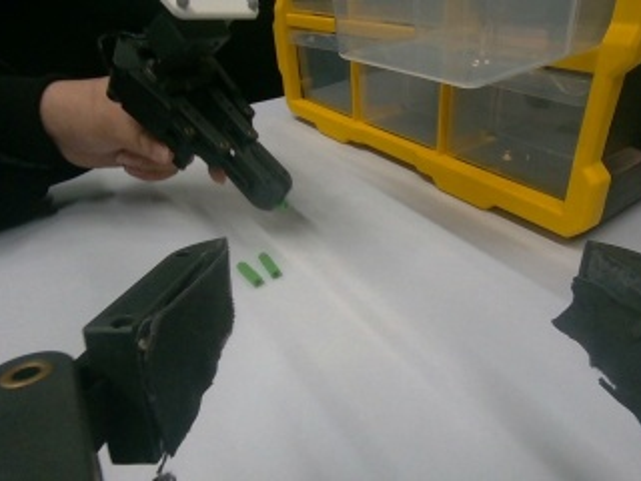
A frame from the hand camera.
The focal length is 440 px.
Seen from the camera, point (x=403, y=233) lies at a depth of 307 mm.
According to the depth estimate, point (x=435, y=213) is 327 mm from the camera.
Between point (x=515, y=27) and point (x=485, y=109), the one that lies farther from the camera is point (x=485, y=109).
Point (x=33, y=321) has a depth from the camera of 274 mm.
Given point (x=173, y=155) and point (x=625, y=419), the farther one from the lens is point (x=173, y=155).
